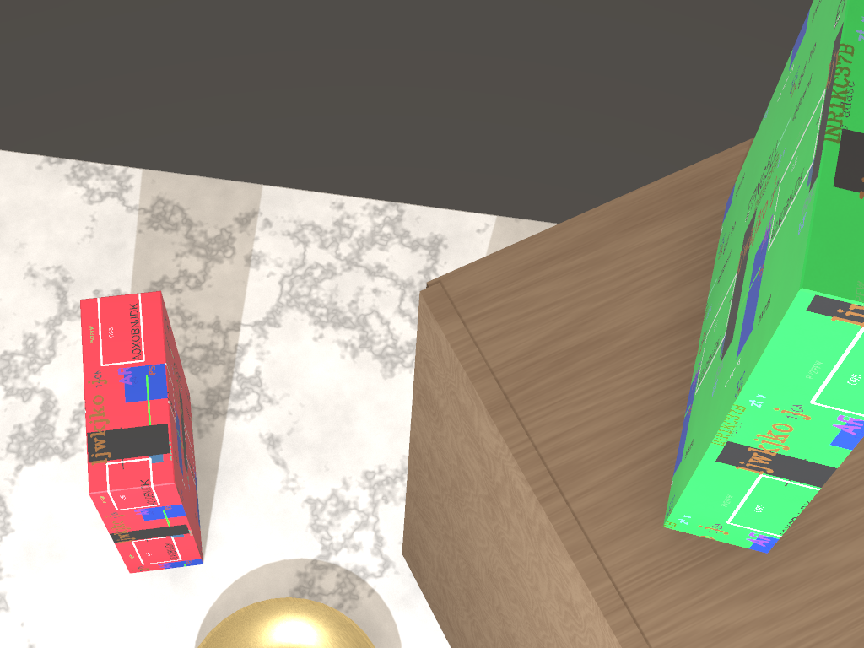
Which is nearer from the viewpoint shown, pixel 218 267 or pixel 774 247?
pixel 774 247

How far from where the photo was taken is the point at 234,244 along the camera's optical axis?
4.639 ft

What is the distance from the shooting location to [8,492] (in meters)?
1.302

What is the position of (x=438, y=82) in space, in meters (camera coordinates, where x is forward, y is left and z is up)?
(2.369, -0.010, 0.381)

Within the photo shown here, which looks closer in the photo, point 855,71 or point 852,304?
point 852,304

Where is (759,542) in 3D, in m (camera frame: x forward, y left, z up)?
(0.768, -0.168, -0.111)

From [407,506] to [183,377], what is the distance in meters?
0.252

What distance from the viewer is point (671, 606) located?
76.6 cm

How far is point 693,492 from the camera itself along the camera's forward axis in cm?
73.1

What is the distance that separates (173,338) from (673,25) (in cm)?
143.6

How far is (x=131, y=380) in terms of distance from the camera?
44.35 inches

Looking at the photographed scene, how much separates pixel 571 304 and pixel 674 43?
1670 millimetres

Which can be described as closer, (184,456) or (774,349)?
(774,349)

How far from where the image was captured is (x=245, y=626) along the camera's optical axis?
1238mm

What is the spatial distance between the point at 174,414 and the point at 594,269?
43.3 centimetres

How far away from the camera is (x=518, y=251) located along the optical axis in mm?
851

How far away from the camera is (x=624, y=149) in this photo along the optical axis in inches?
91.67
